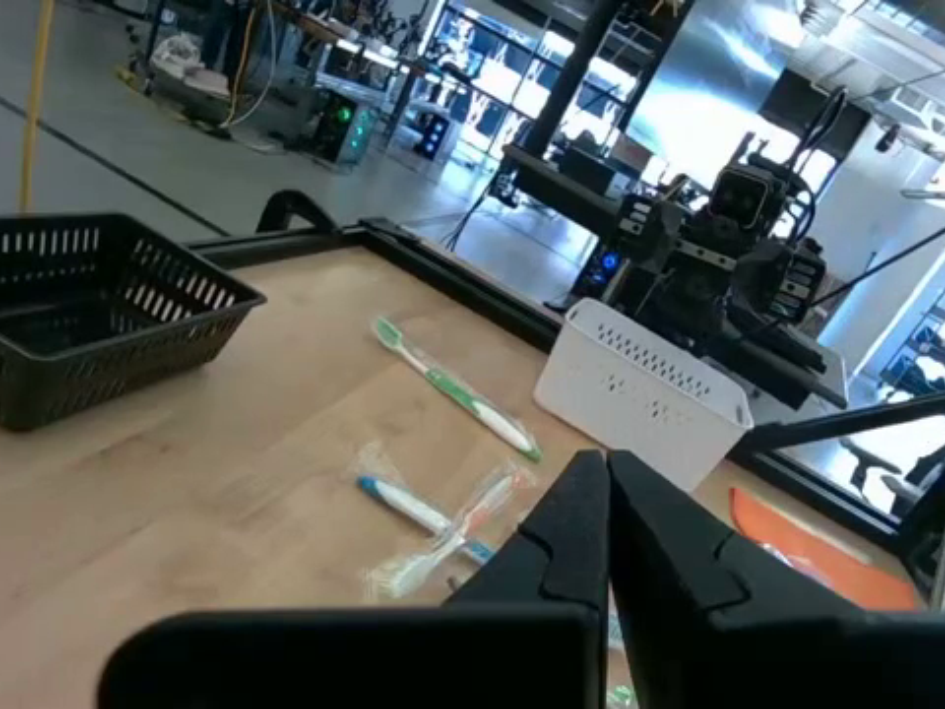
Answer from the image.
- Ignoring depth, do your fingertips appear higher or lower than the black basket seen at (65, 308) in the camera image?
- Lower.
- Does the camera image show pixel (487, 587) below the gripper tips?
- Yes.
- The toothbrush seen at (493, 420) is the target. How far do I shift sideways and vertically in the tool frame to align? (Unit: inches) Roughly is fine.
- 2 in left / 7 in down.
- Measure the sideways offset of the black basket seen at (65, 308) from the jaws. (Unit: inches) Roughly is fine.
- 11 in left.
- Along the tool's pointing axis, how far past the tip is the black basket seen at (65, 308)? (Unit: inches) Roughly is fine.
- 10 in.
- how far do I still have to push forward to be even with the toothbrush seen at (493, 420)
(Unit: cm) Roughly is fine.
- 37 cm.
